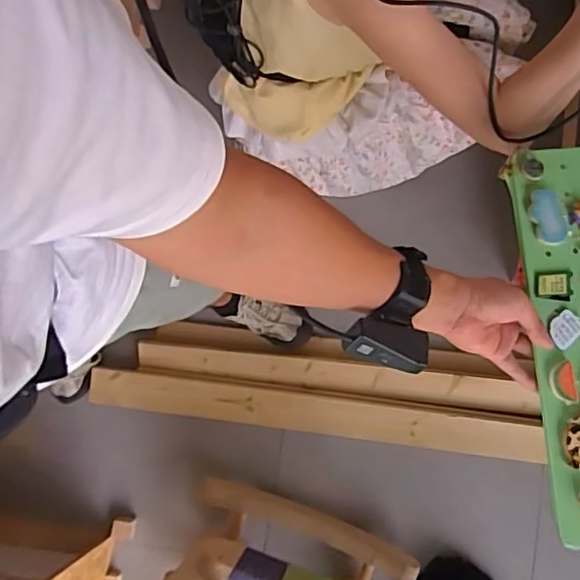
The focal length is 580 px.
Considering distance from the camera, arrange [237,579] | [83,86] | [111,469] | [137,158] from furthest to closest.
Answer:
[111,469]
[237,579]
[137,158]
[83,86]

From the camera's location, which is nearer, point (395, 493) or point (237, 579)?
point (237, 579)

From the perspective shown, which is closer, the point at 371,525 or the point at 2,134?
the point at 2,134

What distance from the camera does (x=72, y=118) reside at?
21.5cm

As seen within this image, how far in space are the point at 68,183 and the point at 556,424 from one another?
1.649 ft

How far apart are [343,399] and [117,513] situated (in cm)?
58.2

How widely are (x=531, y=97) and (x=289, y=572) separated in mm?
1027

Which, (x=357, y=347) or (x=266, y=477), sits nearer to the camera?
(x=357, y=347)

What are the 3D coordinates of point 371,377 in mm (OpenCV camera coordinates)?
(195, 197, 1348)

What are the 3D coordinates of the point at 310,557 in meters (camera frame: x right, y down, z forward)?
(0.058, 0.580, 1.346)

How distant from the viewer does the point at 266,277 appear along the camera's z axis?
1.319 ft

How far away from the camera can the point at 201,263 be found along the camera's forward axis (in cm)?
36.8

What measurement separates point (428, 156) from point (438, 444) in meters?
0.662

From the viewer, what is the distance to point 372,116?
0.991 metres

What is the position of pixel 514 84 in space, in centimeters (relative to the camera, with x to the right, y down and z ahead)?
(25.6, -23.4, 61.0)

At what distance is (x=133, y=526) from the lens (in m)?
1.463

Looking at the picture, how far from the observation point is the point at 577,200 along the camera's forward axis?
555mm

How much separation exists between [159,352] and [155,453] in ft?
0.777

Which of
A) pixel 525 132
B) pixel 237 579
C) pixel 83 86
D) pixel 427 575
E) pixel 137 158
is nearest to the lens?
pixel 83 86

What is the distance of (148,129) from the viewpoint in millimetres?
243

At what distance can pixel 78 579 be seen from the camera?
1338mm

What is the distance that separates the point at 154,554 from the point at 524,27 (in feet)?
4.498

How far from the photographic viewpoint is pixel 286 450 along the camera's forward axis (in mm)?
1407
